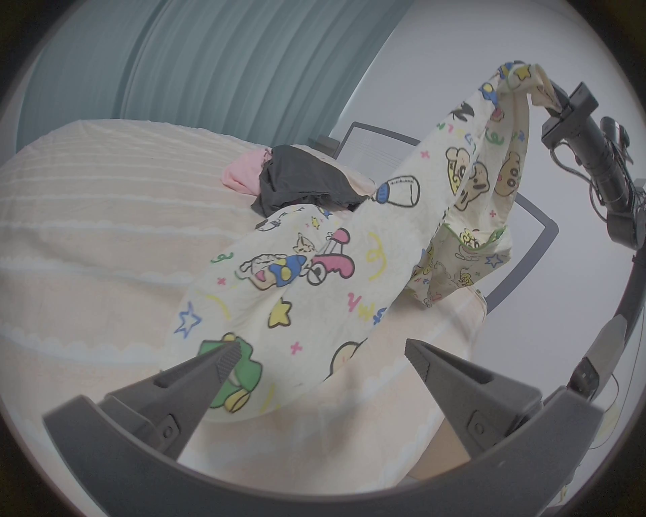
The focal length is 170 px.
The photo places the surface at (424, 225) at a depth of 4 inches.
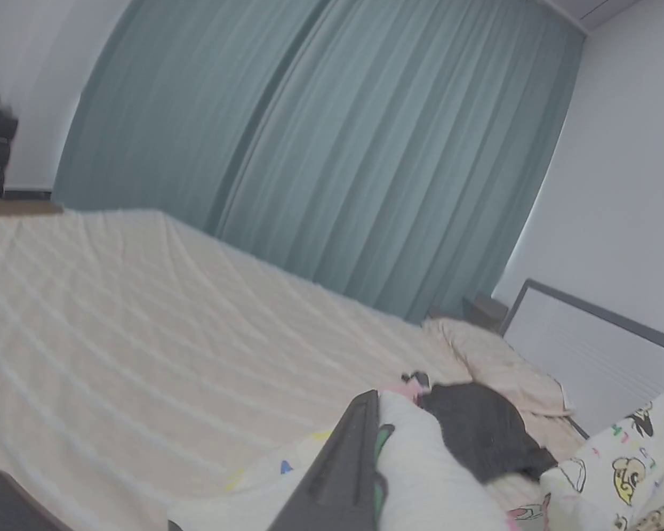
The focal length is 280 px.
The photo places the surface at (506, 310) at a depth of 55 inches.
